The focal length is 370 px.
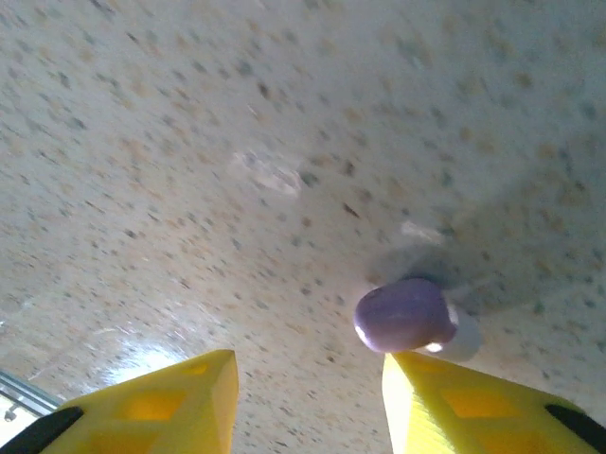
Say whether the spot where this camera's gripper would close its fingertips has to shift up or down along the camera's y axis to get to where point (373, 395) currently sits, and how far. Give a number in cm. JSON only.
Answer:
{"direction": "down", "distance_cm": 1.8}

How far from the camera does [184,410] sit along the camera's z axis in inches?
2.47

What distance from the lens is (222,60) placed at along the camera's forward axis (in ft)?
0.25

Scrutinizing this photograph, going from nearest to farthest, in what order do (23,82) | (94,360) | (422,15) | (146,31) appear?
(422,15)
(146,31)
(23,82)
(94,360)

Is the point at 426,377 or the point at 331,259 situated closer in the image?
the point at 426,377

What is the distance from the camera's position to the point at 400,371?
7.8 centimetres

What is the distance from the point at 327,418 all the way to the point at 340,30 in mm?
125

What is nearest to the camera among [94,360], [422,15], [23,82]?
[422,15]

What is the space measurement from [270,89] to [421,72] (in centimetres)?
3.0

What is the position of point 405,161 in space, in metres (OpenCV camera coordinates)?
(0.020, -0.014, 0.073)

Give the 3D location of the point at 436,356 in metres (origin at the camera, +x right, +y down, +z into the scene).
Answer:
(0.033, 0.031, 0.091)

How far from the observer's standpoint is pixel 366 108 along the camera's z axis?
0.232 feet

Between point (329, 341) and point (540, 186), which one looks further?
point (329, 341)

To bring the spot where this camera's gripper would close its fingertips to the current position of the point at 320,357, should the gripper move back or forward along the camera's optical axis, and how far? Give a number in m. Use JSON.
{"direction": "forward", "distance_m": 0.024}

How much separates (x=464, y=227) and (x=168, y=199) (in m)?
0.08

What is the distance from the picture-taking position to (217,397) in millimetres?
75

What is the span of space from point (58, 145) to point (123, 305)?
0.223 feet

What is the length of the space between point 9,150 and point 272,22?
110mm

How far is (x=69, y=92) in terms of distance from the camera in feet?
0.33

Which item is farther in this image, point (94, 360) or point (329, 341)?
point (94, 360)

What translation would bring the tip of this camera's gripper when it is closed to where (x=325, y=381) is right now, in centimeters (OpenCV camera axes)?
(0.6, 1.5, 3.0)

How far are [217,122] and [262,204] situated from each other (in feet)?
0.07

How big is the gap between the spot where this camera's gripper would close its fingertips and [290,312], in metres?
0.02

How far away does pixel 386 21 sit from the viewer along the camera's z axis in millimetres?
62

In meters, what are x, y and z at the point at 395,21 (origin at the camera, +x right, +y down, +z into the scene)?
(0.015, -0.035, 0.061)

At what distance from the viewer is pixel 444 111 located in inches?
2.58

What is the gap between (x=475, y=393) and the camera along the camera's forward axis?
0.229 ft
